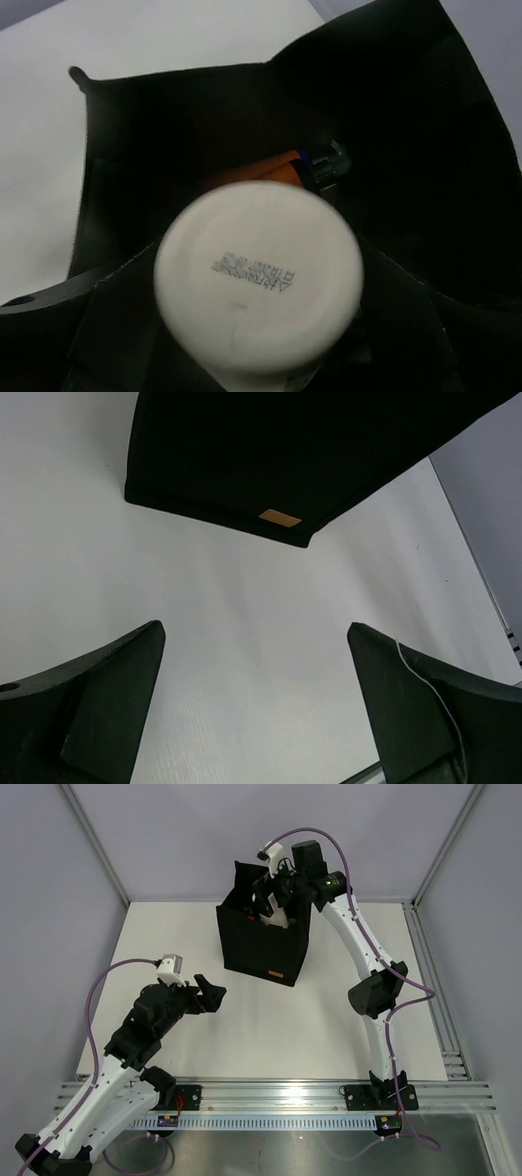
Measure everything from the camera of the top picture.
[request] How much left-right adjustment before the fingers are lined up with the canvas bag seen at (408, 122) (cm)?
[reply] right 9.3 centimeters
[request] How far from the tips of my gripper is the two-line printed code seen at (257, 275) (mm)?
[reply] 47 millimeters
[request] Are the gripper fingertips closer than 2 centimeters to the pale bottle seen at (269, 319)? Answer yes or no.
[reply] no
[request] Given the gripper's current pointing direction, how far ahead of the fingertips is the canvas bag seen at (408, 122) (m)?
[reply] 0.085 meters
